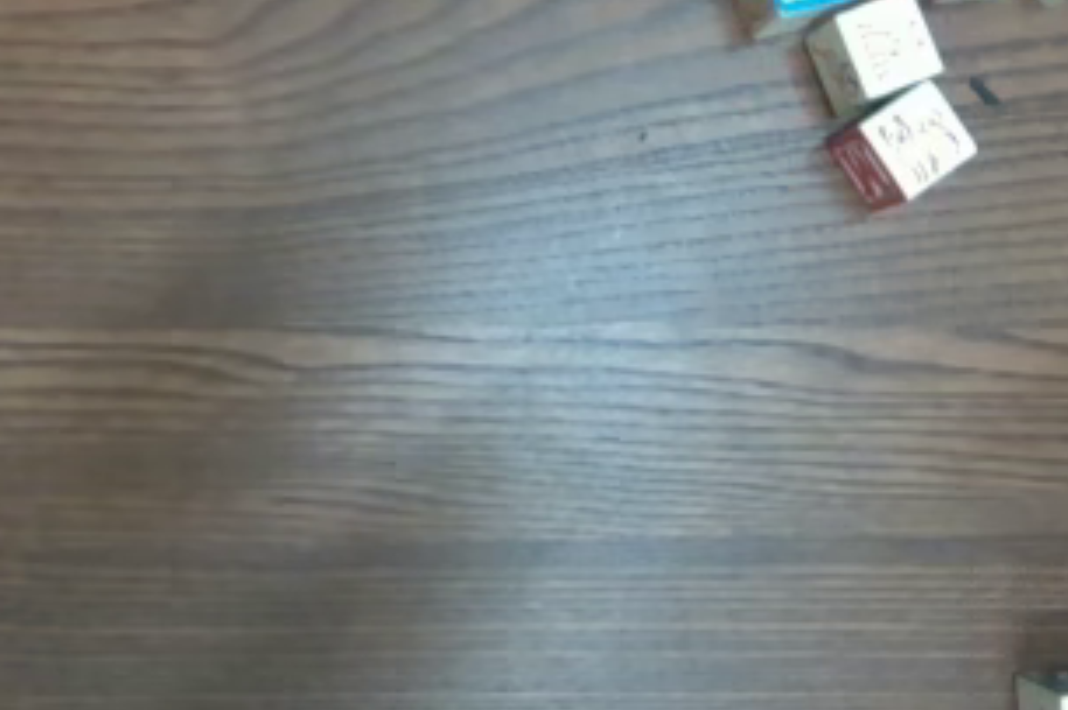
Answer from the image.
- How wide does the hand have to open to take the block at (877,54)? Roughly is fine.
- 0.04 metres
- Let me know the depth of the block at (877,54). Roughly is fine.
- 0.38 metres
